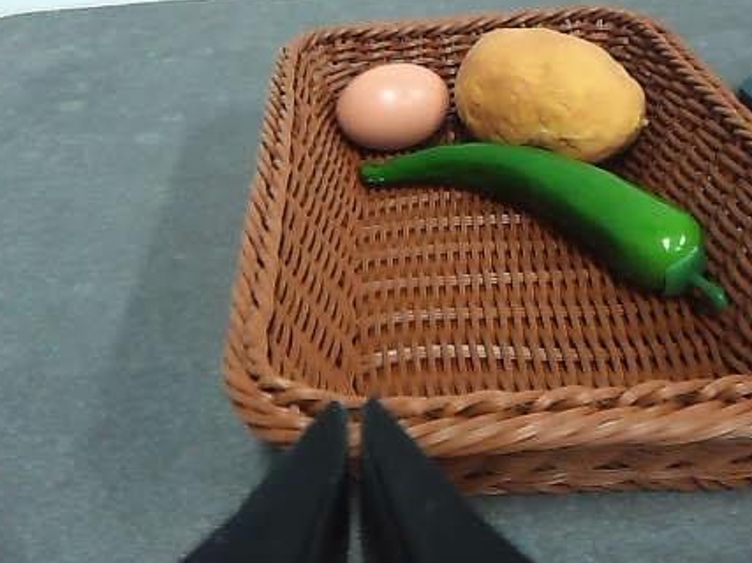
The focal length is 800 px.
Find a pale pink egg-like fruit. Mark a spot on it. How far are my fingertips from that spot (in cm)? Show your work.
Where the fingertips would meet: at (361, 423), depth ≈ 12.3 cm
Pale pink egg-like fruit: at (395, 106), depth ≈ 39.7 cm
Forward = object depth − fingertip depth = 39.7 − 12.3 = 27.4 cm
Right of the fingertips ≈ 1.9 cm
Down from the fingertips ≈ -9.2 cm
Total distance = √(forward² + right² + down²) = √(27.4² + 1.9² + (-9.2)²) = 29.0 cm
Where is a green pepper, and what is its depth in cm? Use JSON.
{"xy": [648, 240], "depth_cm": 29.2}
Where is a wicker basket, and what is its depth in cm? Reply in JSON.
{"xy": [536, 372], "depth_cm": 27.9}
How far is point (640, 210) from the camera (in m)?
0.302
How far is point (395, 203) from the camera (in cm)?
37.6
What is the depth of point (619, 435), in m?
0.192
